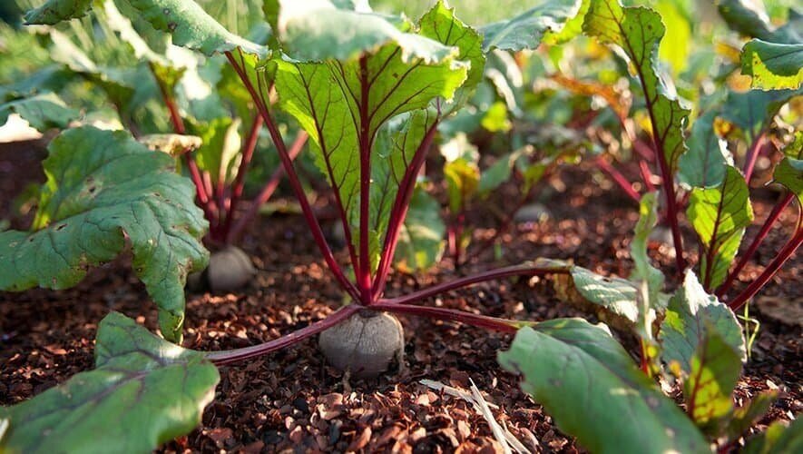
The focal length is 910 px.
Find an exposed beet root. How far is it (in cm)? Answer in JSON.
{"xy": [364, 343], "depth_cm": 65.8}
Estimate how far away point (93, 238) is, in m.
0.632
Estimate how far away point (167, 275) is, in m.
0.616
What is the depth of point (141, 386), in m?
0.544
